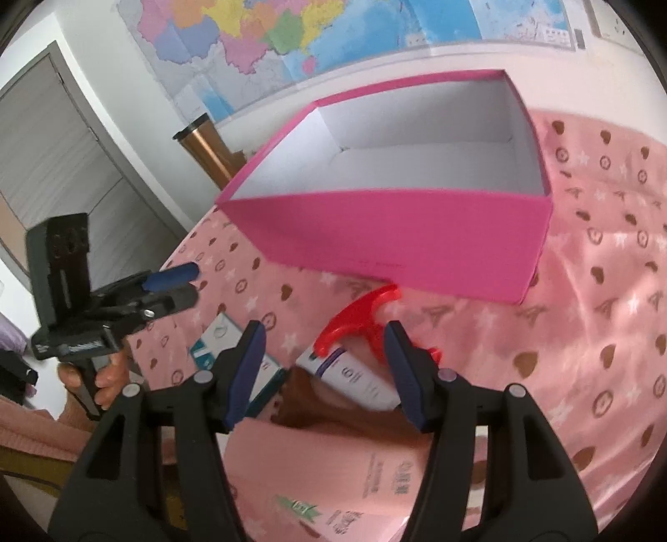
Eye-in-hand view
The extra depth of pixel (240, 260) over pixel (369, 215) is 19.6 cm.
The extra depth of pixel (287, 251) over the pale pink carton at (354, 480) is 16.6 cm.
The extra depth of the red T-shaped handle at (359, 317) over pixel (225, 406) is 13.2 cm.
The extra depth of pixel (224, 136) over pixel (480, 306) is 43.7 cm.
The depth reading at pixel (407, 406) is 7.5 cm.
